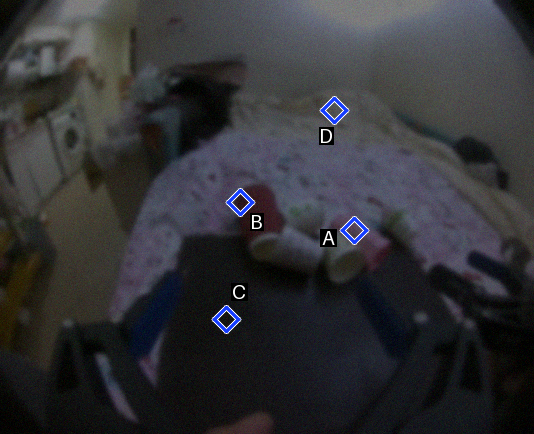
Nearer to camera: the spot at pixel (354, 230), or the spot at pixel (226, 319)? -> The spot at pixel (226, 319).
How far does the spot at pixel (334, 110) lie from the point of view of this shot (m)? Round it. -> I'd say 1.32 m.
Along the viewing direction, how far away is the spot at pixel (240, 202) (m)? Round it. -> 0.39 m from the camera.
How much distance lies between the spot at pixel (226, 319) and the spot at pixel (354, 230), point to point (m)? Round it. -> It's about 0.27 m.
